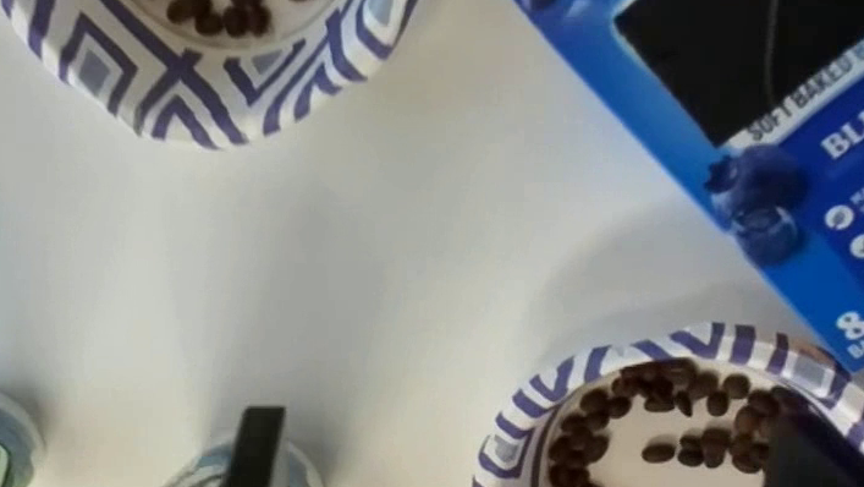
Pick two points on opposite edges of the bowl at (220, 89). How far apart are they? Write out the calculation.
Real size ≈ 12.9 cm
Edge pixels: (15, 28), (402, 28)
Size in the image = 402 - 15 = 387 px
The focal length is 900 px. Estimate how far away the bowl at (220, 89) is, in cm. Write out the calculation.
Depth = focal length × real size / size in the image = 900 × 12.9 / 387 = 30.0 cm
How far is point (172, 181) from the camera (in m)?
0.34
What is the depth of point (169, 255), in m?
0.36
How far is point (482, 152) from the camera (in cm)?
30.6
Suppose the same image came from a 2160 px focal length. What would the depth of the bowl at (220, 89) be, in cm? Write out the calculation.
Depth = focal length × real size / size in the image = 2160 × 12.9 / 387 = 72.0 cm
